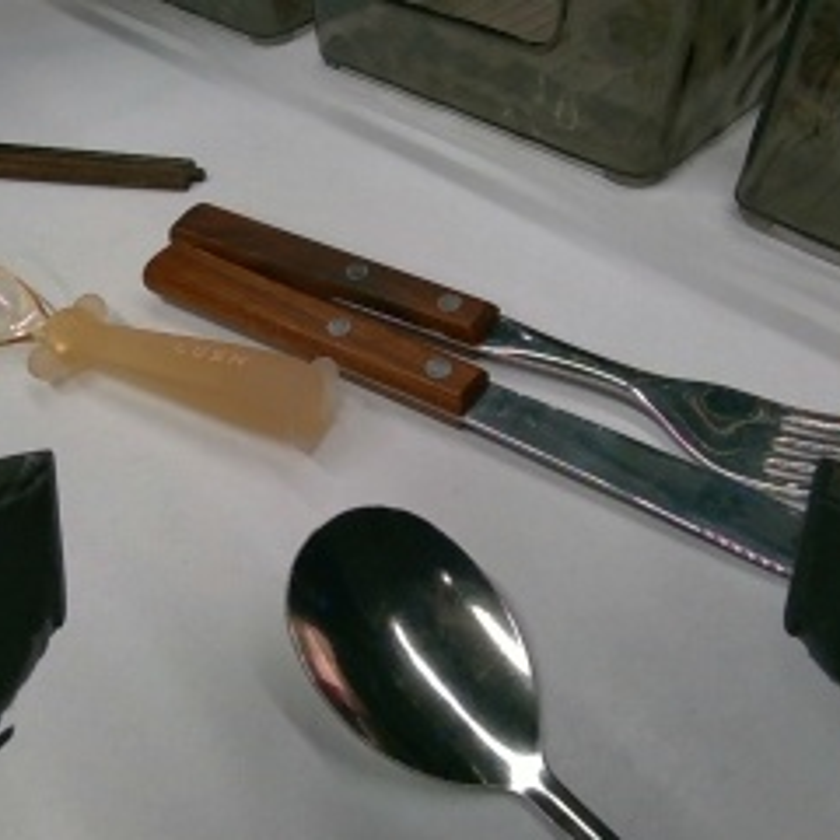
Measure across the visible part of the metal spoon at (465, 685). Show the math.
Actual size ~ 2.9 cm
Endpoints: (393, 758), (517, 634)
Size in the image = sqrt((517 - 393)**2 + (758 - 634)**2) = 175 px
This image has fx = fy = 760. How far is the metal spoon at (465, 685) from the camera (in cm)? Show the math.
Distance = focal length * actual size / size in the image = 760 * 2.9 / 175 = 12.6 cm
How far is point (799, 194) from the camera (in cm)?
18.7
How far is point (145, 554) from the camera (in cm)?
15.7
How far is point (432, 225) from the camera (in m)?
0.216
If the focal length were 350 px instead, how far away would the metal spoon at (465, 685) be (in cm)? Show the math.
Distance = focal length * actual size / size in the image = 350 * 2.9 / 175 = 5.8 cm
